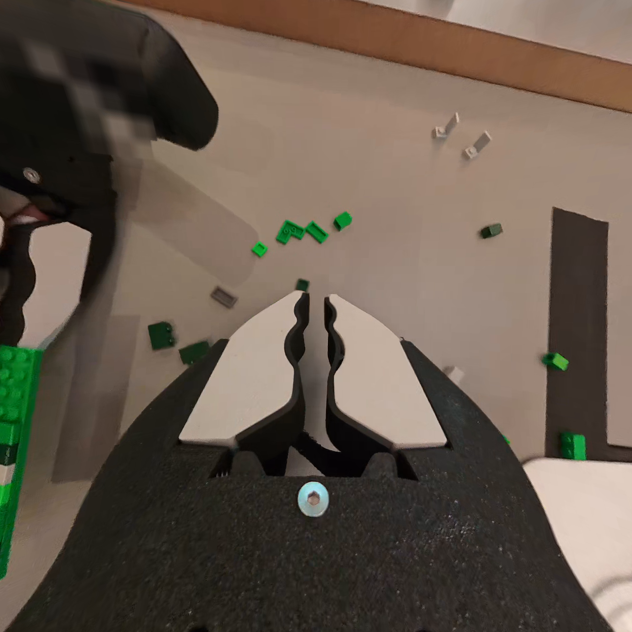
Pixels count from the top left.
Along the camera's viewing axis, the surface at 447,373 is 0.18 m out.
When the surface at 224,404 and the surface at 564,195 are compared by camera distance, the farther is the surface at 564,195.
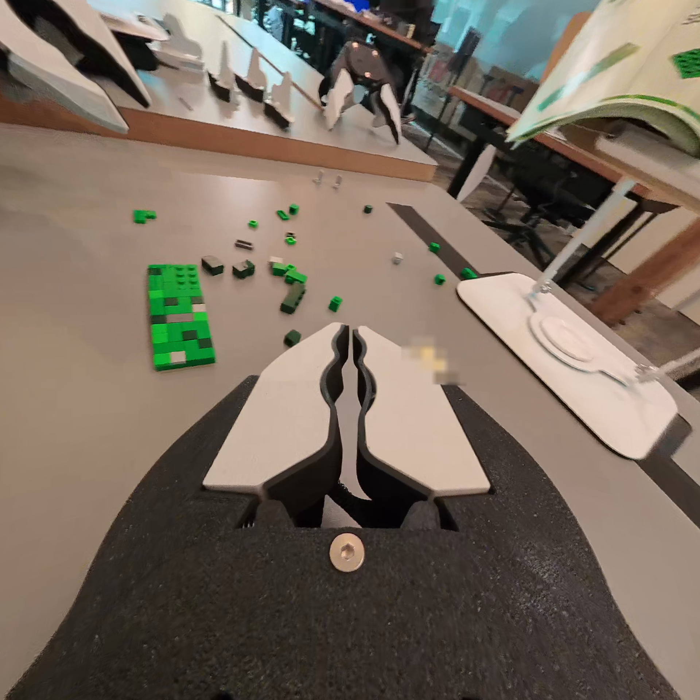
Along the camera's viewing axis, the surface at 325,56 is 3.04 m out.
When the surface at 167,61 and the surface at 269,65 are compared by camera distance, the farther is the surface at 269,65.
